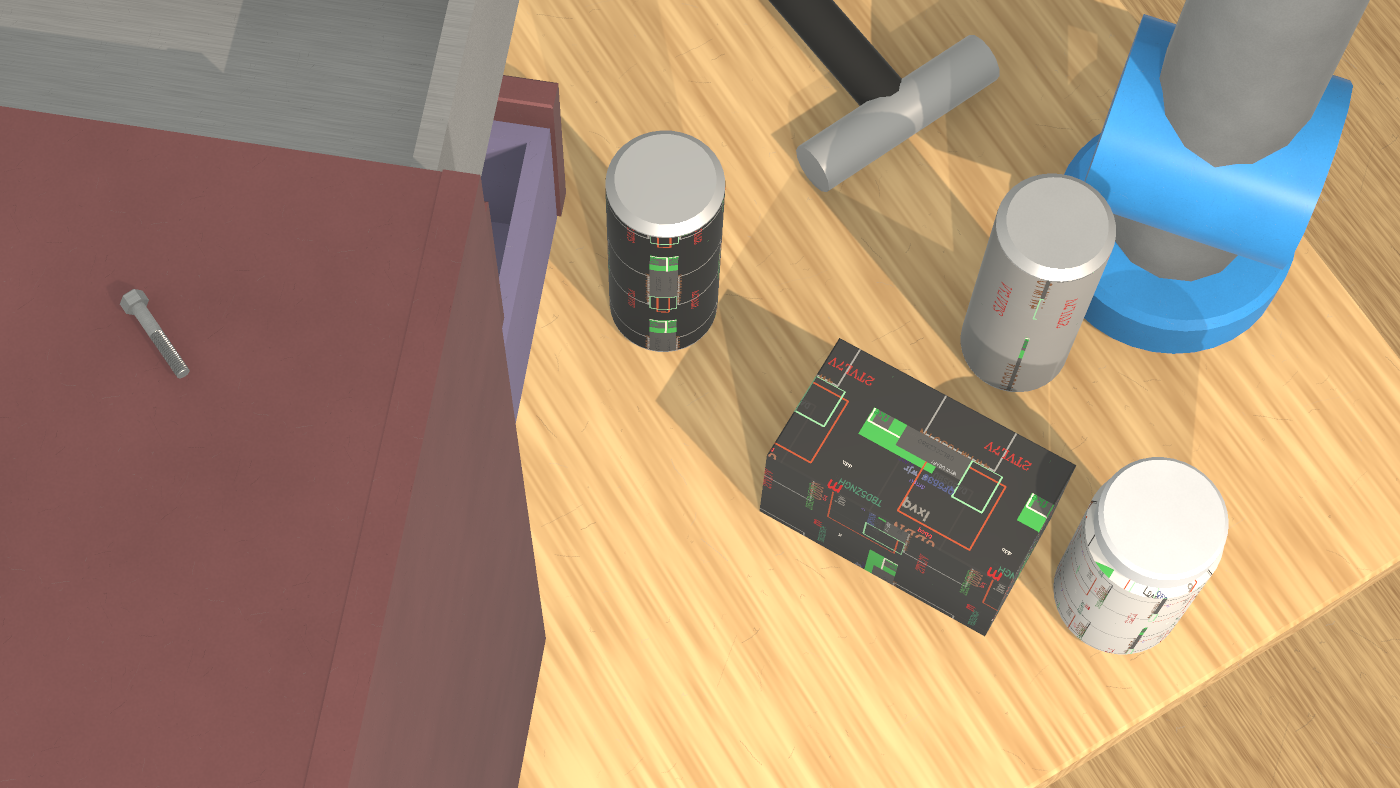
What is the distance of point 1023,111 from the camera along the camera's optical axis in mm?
1195

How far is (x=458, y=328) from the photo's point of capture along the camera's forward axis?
66.1 centimetres

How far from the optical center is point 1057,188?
40.42 inches

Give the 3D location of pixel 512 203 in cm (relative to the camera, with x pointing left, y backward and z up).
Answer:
(8.1, -100.4, 8.2)

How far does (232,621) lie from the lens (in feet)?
1.99

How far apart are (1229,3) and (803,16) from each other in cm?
29.6

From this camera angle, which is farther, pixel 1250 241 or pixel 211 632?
pixel 1250 241

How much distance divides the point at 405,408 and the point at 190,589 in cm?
7.4

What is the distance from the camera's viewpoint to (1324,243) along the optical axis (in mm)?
1901

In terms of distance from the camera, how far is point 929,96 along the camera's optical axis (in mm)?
1168

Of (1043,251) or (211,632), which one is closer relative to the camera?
(211,632)

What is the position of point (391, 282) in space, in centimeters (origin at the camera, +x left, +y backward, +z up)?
(8.6, -64.5, 3.1)

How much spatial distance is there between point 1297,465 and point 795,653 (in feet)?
0.86

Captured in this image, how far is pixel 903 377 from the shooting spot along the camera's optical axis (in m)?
1.05

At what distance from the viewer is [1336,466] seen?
1.12 metres

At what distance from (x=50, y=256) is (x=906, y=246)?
0.59 metres

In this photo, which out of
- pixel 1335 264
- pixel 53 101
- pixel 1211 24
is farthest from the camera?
pixel 1335 264
